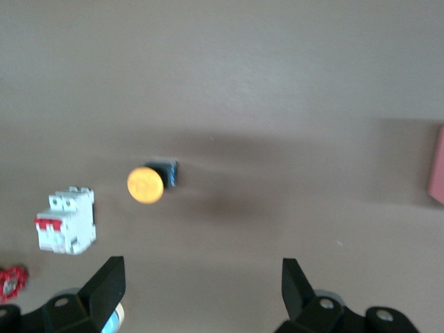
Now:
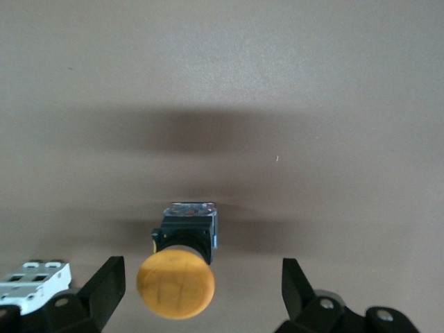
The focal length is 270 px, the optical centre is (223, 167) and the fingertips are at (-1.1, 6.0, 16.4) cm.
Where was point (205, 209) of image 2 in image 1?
[169, 163]
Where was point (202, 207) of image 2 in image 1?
[168, 163]
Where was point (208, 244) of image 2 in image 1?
[166, 175]
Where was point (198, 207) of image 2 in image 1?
[165, 162]
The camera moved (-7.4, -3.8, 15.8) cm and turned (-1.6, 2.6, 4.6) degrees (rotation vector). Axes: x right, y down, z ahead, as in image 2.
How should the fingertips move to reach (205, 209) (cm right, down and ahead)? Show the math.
In image 1: (169, 163)
Lens distortion: small
Corrected for the turn = (169, 163) rotated by (1.6, -2.6, -4.6) degrees = (156, 160)
Parallax in x = 156 - 205 = -49 px
Pixels from centre = 156 - 223 = -67 px
Depth = (focal length * move right - pixels from centre * move ahead) / parallax = (270 * (-7.4) - (-67) * 15.8) / (-49) = (-1998 - (-1058.6)) / (-49) = -939.4 / (-49) = 19.2 cm
Right of the camera = (x - centre x) * depth / focal length = (205 - 223) * 19.2 / 270 = -1.3 cm
Down from the camera = (y - centre y) * depth / focal length = (209 - 167) * 19.2 / 270 = 3.0 cm
From the fingertips = (right, down, depth) - fingertips = (-1.3, 3.0, 19.2) - (-1.1, 6.0, 16.4) = (-0.2, -3.0, 2.8) cm
Would the fingertips close on that exact spot? no
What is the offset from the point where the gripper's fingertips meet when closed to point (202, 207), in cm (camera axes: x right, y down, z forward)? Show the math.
In image 1: (168, 163)
Lens distortion: small
Corrected for the turn = (168, 163) rotated by (1.6, -2.6, -4.6) degrees = (155, 160)
Parallax in x = 155 - 202 = -47 px
Pixels from centre = 155 - 223 = -68 px
Depth = (focal length * move right - pixels from centre * move ahead) / parallax = (270 * (-7.4) - (-68) * 15.8) / (-47) = (-1998 - (-1074.4)) / (-47) = -923.6 / (-47) = 19.7 cm
Right of the camera = (x - centre x) * depth / focal length = (202 - 223) * 19.7 / 270 = -1.5 cm
Down from the camera = (y - centre y) * depth / focal length = (207 - 167) * 19.7 / 270 = 2.9 cm
From the fingertips = (right, down, depth) - fingertips = (-1.5, 2.9, 19.7) - (-1.1, 6.0, 16.4) = (-0.4, -3.1, 3.3) cm
Would the fingertips close on that exact spot? no
